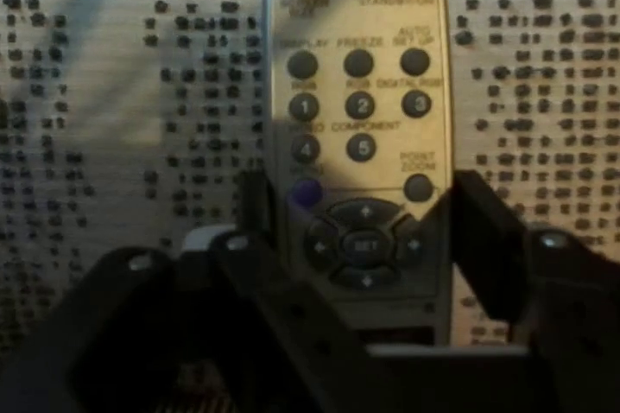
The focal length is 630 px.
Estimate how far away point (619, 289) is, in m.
0.115
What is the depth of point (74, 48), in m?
0.247
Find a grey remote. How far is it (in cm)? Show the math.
Location: (358, 38)
Opposite edges: (265, 136), (452, 136)
Span in the image = 452 - 265 = 187 px
Real span ≈ 4.6 cm
Depth = focal length · real span / span in the image = 630 · 4.6 / 187 = 15.5 cm
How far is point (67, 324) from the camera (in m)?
0.101
